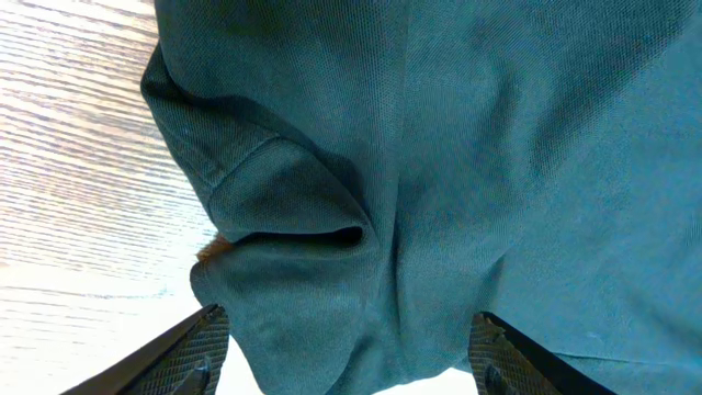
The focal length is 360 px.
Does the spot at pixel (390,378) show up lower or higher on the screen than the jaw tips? Lower
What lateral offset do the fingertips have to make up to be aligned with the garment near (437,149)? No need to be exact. Right 4 centimetres
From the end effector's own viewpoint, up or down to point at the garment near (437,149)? Up
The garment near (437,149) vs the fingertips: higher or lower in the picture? Higher
